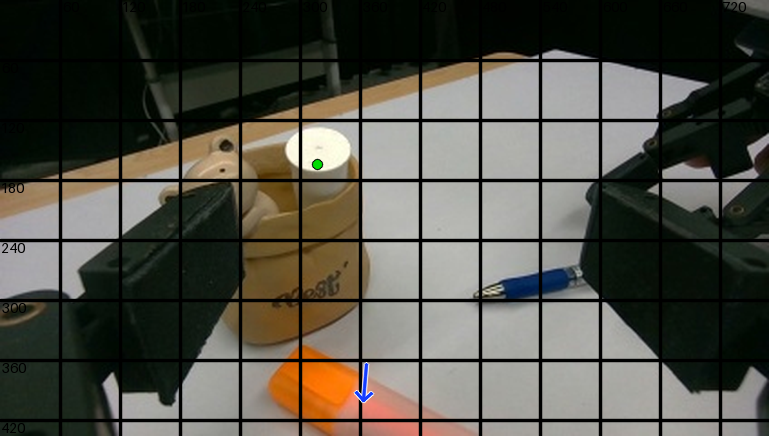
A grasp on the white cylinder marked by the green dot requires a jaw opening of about 25 mm.
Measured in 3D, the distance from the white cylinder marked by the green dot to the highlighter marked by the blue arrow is 98 mm.
